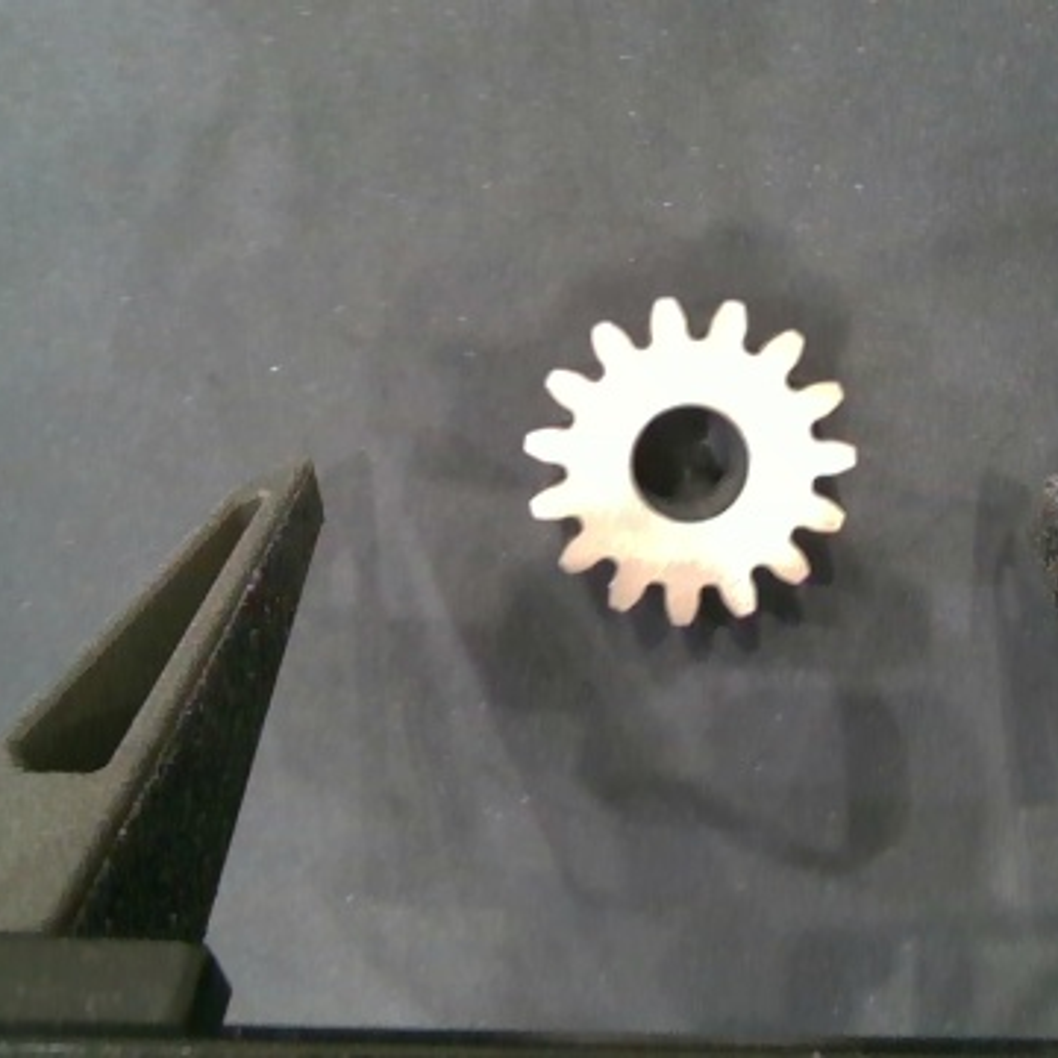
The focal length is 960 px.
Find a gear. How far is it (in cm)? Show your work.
Location: (686, 548)
Edges: (674, 300), (703, 586)
Apparent span = √((703 - 674)² + (586 - 300)²) = 287 px
True span ≈ 3.8 cm
Depth = focal length × true span / apparent span = 960 × 3.8 / 287 = 12.7 cm
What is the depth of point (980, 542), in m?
0.15
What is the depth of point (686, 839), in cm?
15.8
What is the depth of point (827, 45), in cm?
13.4
